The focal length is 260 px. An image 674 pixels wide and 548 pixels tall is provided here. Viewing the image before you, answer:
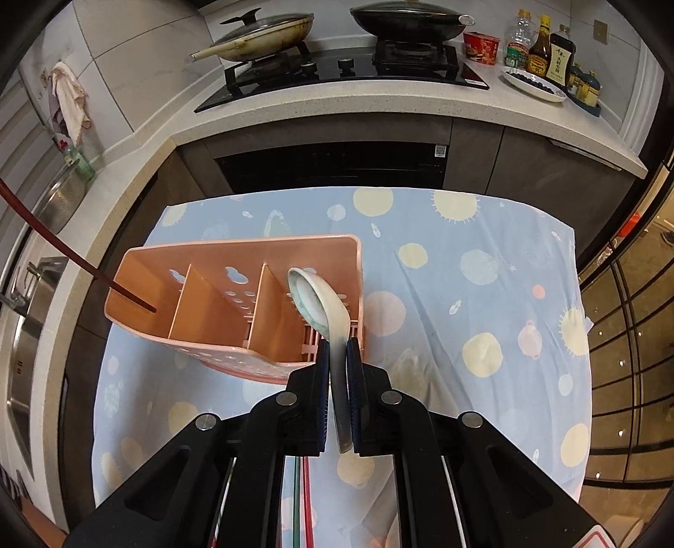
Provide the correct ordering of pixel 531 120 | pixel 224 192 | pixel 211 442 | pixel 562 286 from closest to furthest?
pixel 211 442 < pixel 562 286 < pixel 531 120 < pixel 224 192

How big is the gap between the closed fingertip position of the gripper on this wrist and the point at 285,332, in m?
0.077

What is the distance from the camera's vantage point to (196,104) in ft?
1.905

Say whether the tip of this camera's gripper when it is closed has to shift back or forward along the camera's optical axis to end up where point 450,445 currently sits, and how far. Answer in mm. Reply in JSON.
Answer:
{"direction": "back", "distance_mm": 71}

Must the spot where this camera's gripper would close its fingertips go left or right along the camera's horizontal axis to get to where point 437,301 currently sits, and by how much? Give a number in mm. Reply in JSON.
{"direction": "right", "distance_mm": 101}

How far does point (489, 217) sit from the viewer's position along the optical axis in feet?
0.957

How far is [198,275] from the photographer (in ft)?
0.579

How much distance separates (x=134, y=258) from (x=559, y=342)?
0.427 metres

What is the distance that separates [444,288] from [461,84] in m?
0.487

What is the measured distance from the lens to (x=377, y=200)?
32.2 cm

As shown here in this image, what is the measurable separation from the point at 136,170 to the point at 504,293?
735mm

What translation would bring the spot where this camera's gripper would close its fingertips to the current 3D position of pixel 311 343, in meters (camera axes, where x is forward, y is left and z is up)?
(0.111, 0.027, -0.020)

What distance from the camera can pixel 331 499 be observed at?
18.0 centimetres

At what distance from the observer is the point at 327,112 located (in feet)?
1.440

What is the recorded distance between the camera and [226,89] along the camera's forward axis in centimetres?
56.5

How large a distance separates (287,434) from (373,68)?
2.283ft

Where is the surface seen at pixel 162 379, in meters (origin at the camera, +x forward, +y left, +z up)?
(0.252, 0.217, -0.118)

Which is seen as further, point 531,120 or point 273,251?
point 531,120

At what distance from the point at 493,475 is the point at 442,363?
20.2 centimetres

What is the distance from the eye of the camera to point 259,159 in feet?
1.920

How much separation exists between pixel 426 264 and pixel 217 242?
0.216 m

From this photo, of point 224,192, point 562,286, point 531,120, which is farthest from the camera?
point 224,192

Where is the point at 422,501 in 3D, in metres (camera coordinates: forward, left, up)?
(0.037, -0.017, -0.044)

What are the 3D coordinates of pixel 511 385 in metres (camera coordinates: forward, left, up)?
(0.205, -0.172, -0.102)

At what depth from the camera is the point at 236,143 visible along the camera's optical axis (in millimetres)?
534

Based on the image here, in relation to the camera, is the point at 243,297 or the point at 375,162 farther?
the point at 375,162

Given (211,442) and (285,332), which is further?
(285,332)
